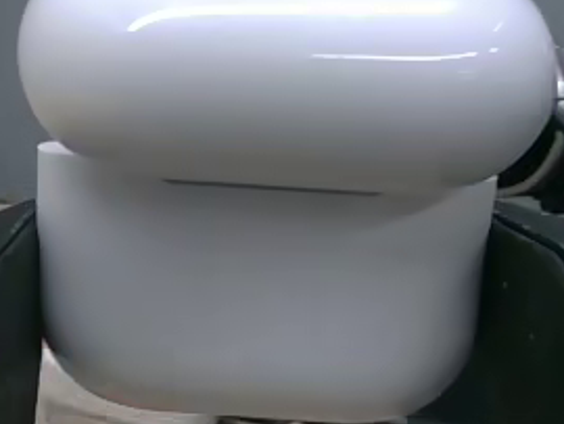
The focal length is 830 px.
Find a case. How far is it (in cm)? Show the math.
Position in the image: (268, 228)
Edge pixels: (38, 173), (493, 203)
Span in pixels = sqrt((493 - 38)**2 + (203 - 173)**2) = 456 px
True span ~ 4.8 cm
Distance = focal length * true span / span in pixels = 830 * 4.8 / 456 = 8.7 cm
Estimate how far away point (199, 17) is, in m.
0.072
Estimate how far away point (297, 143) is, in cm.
7.3
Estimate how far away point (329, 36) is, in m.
0.072
